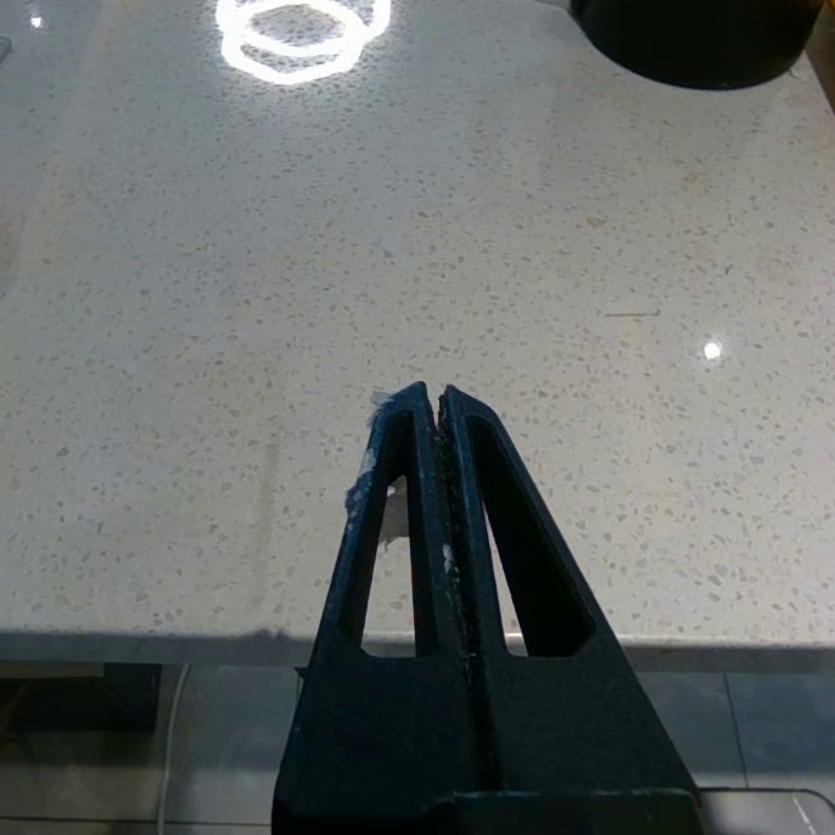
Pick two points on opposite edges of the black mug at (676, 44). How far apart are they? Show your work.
Real size ~ 11.5 cm
Endpoints: (594, 44), (803, 44)
Size in pixels = 803 - 594 = 209 px
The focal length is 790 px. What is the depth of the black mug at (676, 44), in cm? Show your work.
Distance from the camera = focal length * real size / size in pixels = 790 * 11.5 / 209 = 43.5 cm
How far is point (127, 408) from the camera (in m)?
0.331
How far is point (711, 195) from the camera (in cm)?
40.1
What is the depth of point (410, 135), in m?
0.425
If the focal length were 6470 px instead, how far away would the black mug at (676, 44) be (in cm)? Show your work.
Distance from the camera = focal length * real size / size in pixels = 6470 * 11.5 / 209 = 356.0 cm
